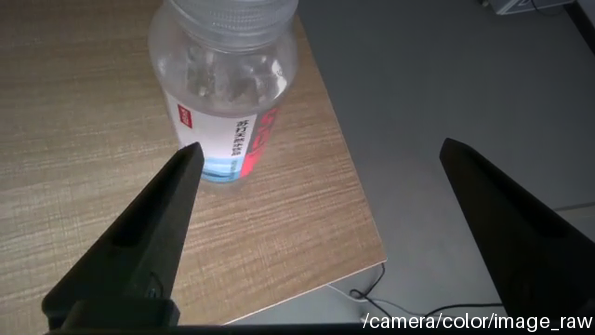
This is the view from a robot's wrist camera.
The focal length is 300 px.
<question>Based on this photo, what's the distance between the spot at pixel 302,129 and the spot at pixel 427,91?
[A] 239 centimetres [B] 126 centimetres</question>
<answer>B</answer>
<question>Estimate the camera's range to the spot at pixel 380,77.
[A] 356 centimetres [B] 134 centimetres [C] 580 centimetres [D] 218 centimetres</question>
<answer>B</answer>
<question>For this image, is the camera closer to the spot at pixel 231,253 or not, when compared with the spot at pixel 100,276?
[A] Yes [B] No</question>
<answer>B</answer>
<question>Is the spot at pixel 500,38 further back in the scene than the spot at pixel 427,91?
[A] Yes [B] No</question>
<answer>A</answer>
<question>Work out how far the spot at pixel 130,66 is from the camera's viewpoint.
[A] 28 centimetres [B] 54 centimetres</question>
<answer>A</answer>
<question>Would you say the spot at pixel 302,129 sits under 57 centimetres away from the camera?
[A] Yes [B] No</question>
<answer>A</answer>
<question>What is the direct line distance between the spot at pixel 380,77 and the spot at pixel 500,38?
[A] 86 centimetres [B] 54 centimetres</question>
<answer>A</answer>
